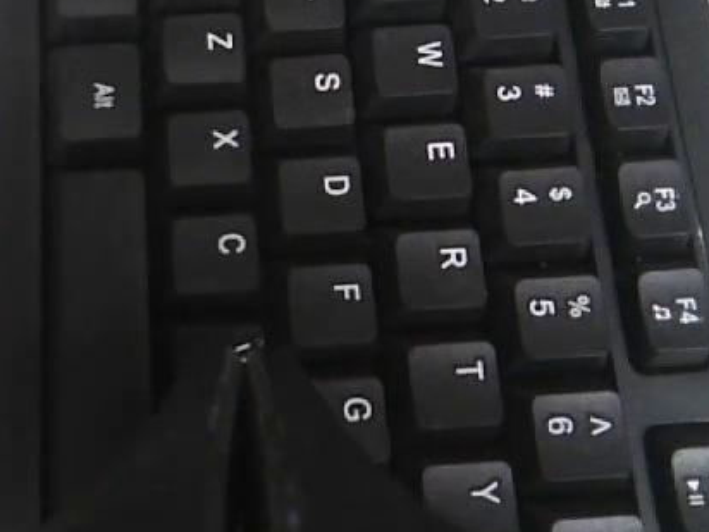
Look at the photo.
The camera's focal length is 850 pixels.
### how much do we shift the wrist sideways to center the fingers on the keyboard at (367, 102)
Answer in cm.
right: 2.3 cm

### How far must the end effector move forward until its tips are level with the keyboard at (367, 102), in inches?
1.9 in

